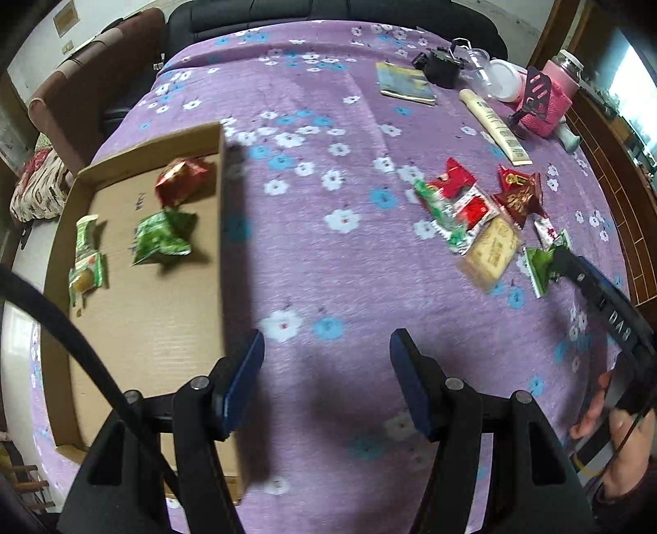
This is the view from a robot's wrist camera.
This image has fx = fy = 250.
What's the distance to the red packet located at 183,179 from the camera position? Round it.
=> roughly 0.18 m
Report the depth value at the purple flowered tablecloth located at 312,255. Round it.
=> roughly 0.19 m
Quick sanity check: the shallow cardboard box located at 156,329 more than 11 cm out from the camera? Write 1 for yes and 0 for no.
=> 1
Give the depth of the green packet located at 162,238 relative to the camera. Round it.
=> roughly 0.15 m
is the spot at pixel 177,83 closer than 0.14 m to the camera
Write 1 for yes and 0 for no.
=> 0
